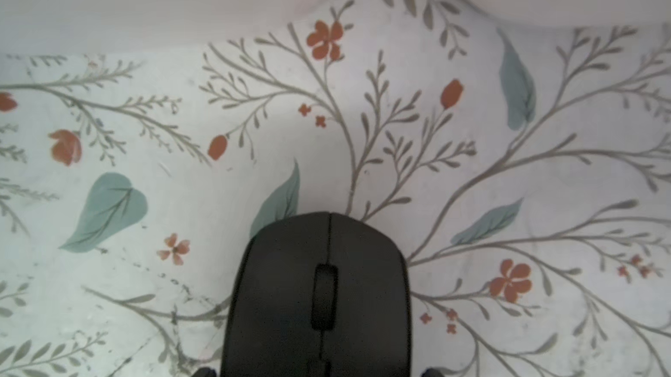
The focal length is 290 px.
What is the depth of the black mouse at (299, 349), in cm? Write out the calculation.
Real span ≈ 5.6 cm
Endpoints: (223, 347), (410, 353)
Span in pixels = sqrt((410 - 223)^2 + (353 - 347)^2) = 187 px
Depth = focal length * real span / span in pixels = 290 * 5.6 / 187 = 8.7 cm
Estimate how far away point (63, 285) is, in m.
0.105
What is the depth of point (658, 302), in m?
0.114
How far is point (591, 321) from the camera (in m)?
0.114
